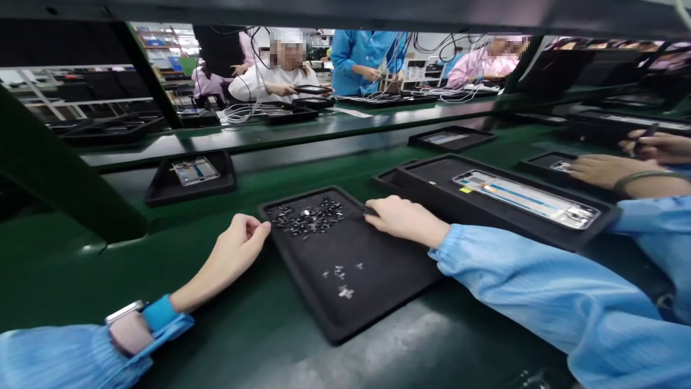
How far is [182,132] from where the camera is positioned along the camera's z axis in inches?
26.93

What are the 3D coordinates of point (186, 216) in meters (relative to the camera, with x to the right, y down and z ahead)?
(-0.252, 0.045, 0.328)

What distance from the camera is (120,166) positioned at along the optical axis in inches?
17.58

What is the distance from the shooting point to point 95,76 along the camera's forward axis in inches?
49.88

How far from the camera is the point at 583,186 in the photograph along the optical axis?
438 millimetres

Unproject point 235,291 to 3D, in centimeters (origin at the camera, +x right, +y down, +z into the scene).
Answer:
(-12.6, 14.5, 25.1)

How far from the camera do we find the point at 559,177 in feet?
1.490

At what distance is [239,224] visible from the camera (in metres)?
0.262

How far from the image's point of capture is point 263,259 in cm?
28.5

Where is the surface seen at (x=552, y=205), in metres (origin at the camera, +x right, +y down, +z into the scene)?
(0.268, 0.017, 0.305)

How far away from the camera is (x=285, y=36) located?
854 millimetres

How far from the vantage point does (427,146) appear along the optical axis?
24.37 inches

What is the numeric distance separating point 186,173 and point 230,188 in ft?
0.431
